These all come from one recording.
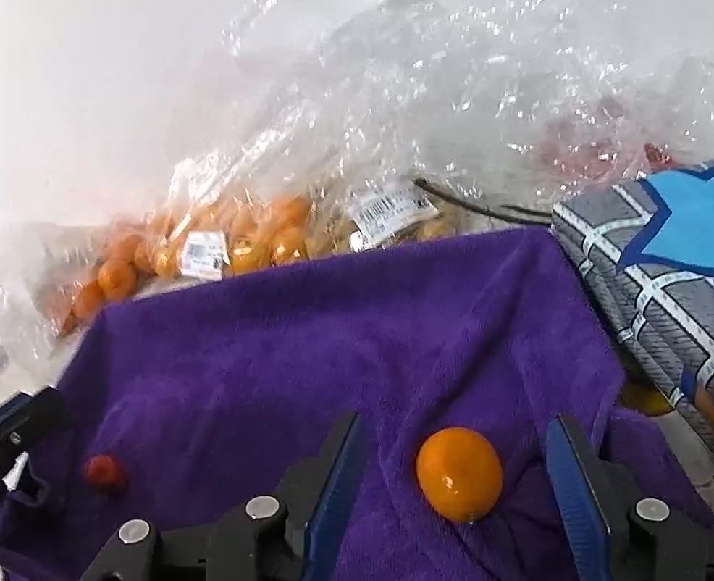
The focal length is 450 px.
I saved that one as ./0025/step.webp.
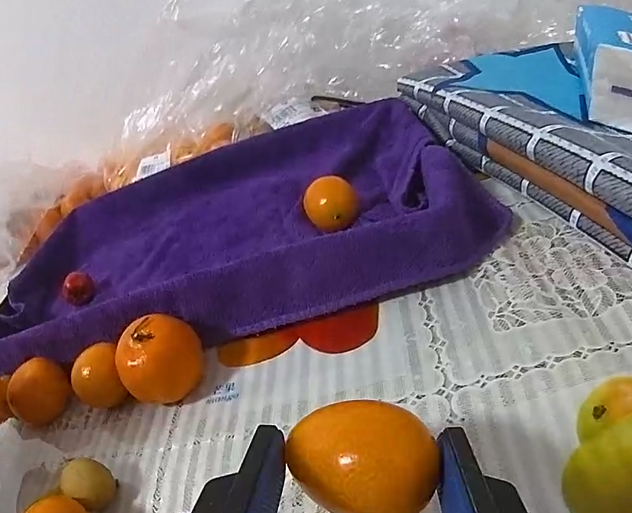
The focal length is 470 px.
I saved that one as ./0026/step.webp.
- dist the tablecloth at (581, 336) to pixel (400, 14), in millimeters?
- around 417 mm
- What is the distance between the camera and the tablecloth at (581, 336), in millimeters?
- around 161 mm
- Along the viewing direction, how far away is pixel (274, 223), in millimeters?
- around 315 mm
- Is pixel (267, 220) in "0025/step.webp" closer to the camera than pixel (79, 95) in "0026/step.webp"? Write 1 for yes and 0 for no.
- 1
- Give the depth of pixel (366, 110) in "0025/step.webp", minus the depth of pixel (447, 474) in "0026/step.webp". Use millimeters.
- 236 mm
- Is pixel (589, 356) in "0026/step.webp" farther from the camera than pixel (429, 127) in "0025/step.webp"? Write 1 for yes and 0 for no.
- 0
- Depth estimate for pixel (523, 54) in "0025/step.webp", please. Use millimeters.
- around 303 mm
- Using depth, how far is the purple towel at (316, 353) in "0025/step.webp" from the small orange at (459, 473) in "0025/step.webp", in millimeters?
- around 125 mm
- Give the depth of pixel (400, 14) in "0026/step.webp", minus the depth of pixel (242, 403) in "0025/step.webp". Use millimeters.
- 216 mm
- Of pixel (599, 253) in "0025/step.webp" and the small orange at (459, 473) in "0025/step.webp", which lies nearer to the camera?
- the small orange at (459, 473) in "0025/step.webp"
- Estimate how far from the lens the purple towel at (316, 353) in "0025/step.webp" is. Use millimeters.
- around 252 mm
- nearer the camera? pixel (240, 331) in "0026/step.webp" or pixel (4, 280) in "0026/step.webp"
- pixel (240, 331) in "0026/step.webp"
